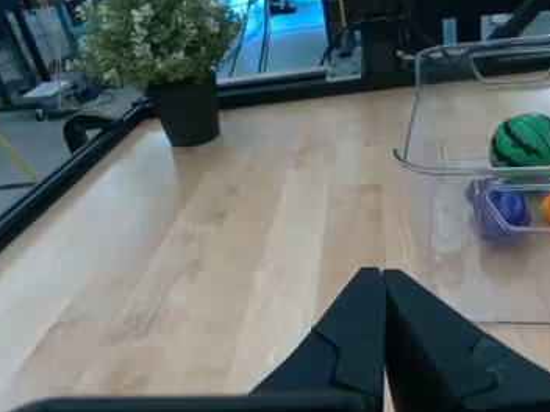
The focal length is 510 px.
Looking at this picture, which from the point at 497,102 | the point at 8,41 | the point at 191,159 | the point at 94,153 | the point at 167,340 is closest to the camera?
the point at 167,340

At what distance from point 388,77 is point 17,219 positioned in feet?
1.594

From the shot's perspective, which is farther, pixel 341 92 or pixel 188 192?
pixel 341 92

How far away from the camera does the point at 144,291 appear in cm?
39.1

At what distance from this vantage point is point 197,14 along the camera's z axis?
556 mm

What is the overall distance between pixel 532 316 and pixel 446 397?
0.251 metres

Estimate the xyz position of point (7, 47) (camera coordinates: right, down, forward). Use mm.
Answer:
(-2247, -1347, 4590)

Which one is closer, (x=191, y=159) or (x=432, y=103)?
(x=432, y=103)

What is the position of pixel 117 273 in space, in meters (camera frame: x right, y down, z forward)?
(-0.123, 0.054, 0.420)

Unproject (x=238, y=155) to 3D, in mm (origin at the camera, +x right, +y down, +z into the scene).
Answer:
(-40, -58, 591)

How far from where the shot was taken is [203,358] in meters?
0.314

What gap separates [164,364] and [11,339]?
12.7cm

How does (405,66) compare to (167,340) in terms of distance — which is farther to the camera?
(405,66)

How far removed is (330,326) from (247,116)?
2.139ft

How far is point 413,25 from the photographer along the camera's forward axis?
0.672 metres

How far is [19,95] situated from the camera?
4755mm

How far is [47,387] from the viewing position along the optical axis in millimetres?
321

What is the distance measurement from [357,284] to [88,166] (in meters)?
0.602

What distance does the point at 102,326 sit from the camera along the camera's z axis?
363 mm

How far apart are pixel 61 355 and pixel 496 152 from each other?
1.127 ft

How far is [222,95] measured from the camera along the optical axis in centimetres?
76.5

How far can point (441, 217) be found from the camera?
0.821 ft

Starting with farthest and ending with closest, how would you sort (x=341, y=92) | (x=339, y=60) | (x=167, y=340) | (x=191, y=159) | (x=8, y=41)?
(x=8, y=41)
(x=339, y=60)
(x=341, y=92)
(x=191, y=159)
(x=167, y=340)
